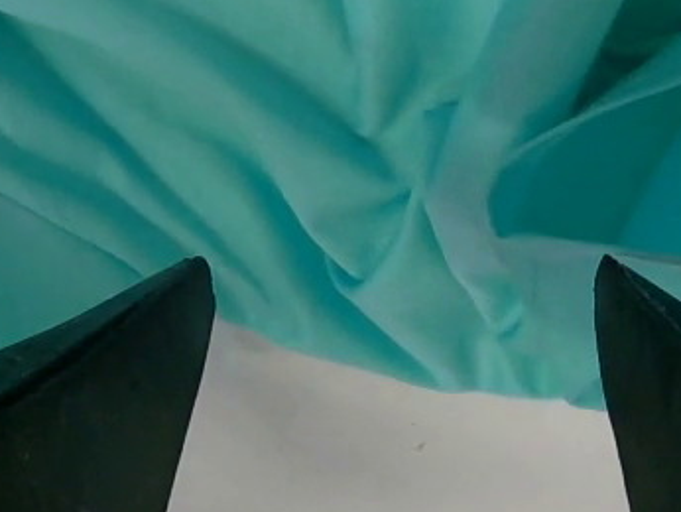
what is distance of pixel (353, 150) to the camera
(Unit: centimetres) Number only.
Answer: 24.6
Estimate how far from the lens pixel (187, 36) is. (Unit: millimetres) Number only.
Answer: 243
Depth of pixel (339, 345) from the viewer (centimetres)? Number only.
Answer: 29.9
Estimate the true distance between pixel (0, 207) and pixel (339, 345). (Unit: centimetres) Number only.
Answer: 14.9
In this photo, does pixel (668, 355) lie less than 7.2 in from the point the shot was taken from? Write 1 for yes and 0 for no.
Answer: 1
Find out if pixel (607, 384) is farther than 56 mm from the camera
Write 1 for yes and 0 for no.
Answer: 1
